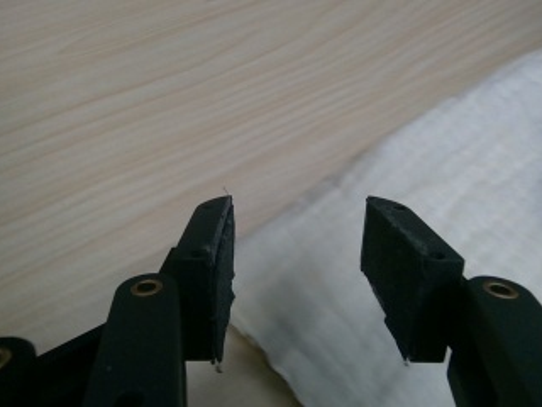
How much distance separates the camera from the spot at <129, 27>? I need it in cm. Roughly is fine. About 23 centimetres.
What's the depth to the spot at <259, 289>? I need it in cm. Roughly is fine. The depth is 14 centimetres.
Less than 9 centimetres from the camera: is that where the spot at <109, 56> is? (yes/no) no
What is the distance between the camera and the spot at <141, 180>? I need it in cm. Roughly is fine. 17 centimetres from the camera.
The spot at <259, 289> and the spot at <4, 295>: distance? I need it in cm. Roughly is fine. Best guess: 10 centimetres.
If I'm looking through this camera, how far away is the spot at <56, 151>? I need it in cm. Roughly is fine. The camera is 18 centimetres from the spot at <56, 151>.
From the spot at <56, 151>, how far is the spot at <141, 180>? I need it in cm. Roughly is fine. About 5 centimetres apart.
